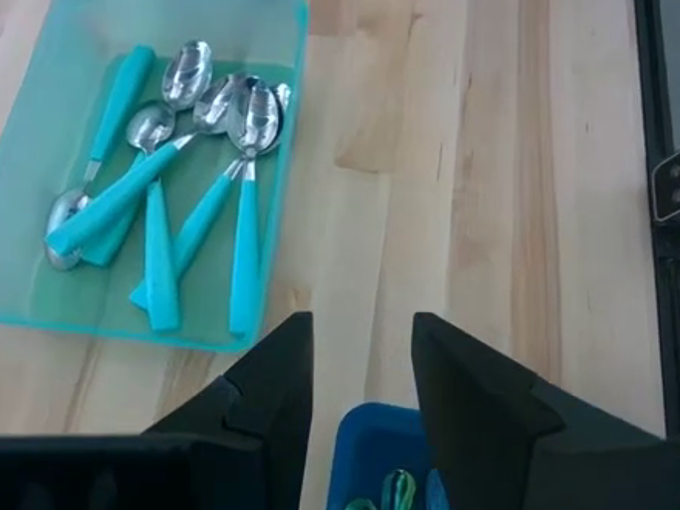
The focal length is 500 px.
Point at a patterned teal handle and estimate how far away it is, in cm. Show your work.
Pixel: (243, 303)
Edge pixels: (244, 181), (244, 336)
Apparent size = 336 - 181 = 155 px
Real size ~ 11.0 cm
Depth = focal length * real size / apparent size = 500 * 11.0 / 155 = 35.5 cm
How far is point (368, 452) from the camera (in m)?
0.299
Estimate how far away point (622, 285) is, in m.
0.337
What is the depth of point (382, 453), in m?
0.301
